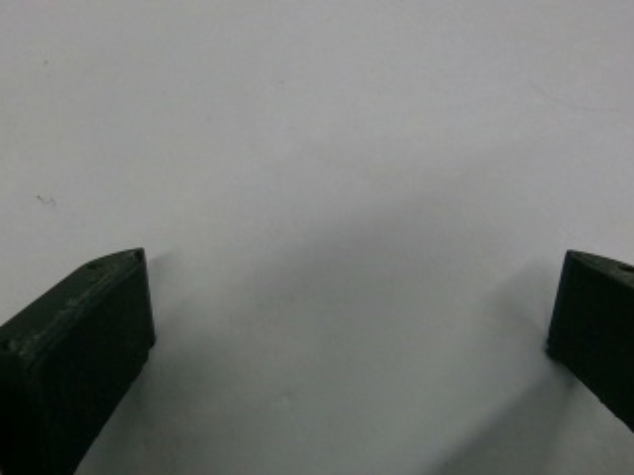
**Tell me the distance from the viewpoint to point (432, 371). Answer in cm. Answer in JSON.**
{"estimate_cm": 9.8}

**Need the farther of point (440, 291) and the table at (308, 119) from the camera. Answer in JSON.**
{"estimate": "table at (308, 119)"}

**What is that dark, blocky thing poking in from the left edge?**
A gripper finger

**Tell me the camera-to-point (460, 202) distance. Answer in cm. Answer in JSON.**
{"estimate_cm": 11.7}

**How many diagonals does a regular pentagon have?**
A regular pentagon has five diagonals.

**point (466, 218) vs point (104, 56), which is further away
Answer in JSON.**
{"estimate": "point (104, 56)"}

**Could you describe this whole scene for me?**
Two dark gripper fingers reach in from the left and right edges over a plain, pale grey surface. Soft shadows fall across the lower part of the surface, and there are a few tiny specks on it. Nothing is being held between the fingers.

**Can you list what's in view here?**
Two gripper fingers, a pale surface

